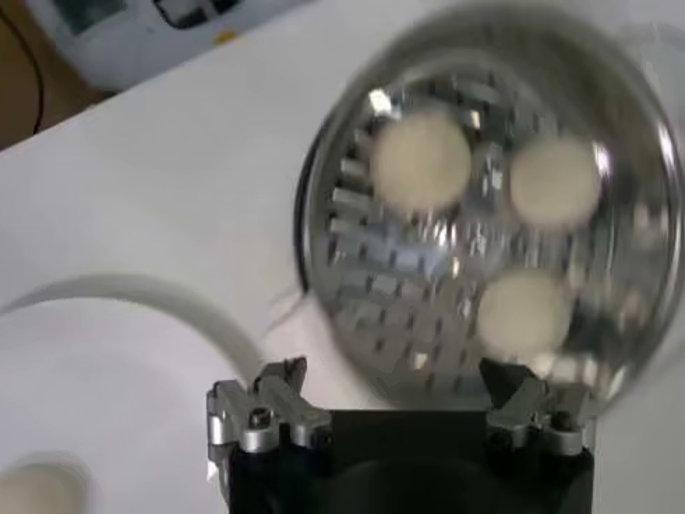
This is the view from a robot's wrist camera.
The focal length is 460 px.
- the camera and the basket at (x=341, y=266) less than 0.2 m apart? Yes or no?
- No.
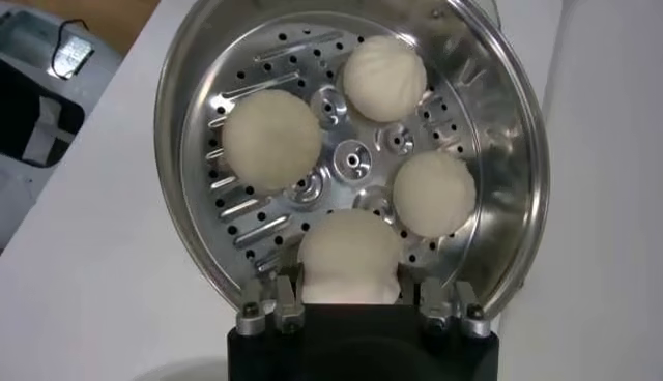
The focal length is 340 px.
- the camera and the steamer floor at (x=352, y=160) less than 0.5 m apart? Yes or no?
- Yes.
